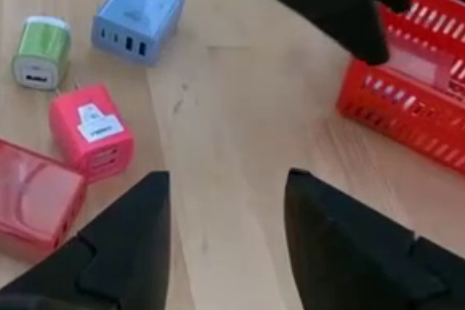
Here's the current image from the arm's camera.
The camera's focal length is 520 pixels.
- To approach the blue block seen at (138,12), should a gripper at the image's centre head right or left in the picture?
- Left
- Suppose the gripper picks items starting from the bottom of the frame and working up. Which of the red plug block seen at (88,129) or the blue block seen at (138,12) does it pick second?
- The blue block
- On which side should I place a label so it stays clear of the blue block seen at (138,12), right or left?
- Right
